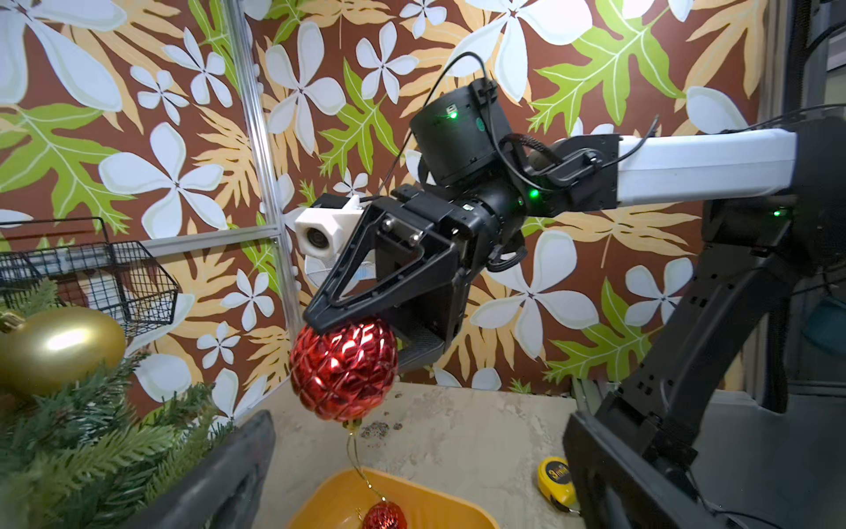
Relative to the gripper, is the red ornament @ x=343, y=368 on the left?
Yes.
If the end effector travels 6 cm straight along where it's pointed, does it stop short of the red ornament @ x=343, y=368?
No.
